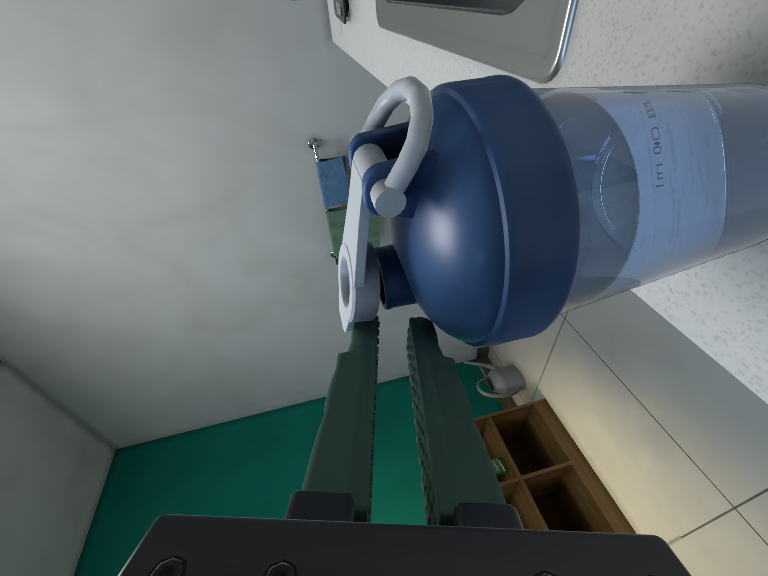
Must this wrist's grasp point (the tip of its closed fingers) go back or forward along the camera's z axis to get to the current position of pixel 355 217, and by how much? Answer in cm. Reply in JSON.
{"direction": "back", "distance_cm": 4.8}

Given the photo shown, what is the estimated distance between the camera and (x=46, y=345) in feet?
5.840

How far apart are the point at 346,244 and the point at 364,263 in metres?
0.018

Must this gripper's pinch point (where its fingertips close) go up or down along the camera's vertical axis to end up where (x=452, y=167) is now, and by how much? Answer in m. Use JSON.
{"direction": "up", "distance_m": 0.055}

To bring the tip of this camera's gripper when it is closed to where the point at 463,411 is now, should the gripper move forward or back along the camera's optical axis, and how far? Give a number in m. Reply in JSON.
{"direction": "back", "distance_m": 0.068}

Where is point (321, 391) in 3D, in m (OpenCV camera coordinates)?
(-0.464, 0.769, 2.596)

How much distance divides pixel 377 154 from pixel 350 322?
0.220ft

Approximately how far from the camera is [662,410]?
1298mm

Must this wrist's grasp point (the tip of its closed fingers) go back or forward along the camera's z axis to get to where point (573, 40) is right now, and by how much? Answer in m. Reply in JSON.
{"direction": "forward", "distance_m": 0.053}

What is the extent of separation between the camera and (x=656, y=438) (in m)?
1.352

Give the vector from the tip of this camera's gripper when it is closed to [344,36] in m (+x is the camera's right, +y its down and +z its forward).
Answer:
(-0.117, -0.740, 0.833)

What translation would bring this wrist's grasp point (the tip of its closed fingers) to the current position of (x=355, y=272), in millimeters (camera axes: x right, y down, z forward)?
(-15, -27, -41)

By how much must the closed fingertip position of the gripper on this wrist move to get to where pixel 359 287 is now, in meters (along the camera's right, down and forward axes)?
(-0.013, -0.021, -0.037)

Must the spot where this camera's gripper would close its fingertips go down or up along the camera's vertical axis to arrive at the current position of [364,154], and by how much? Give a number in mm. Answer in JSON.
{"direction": "up", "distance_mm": 64}

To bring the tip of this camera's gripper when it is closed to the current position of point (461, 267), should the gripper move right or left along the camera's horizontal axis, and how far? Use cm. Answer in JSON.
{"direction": "right", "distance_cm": 1.8}

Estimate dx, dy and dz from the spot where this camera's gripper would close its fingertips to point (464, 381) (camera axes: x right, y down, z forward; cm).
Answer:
(61.1, 69.3, 250.2)

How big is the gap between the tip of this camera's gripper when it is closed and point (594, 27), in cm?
21.2

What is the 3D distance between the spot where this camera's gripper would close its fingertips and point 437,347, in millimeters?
35

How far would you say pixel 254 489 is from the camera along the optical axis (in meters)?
2.189

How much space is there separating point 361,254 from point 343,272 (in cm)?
3.3
